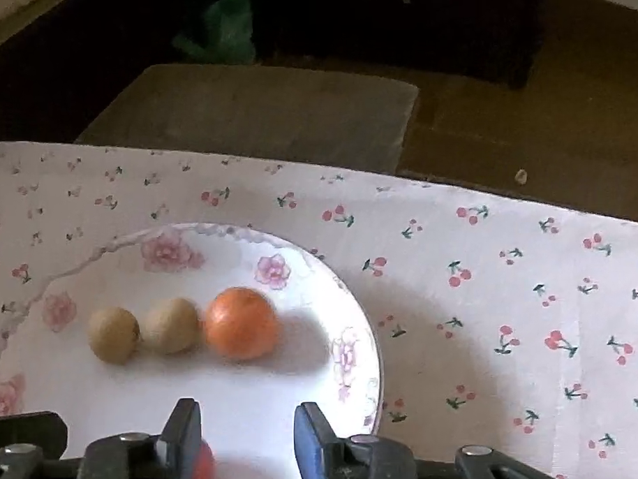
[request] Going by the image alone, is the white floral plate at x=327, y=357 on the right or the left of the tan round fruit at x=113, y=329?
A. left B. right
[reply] B.
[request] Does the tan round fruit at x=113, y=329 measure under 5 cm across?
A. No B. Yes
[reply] B.
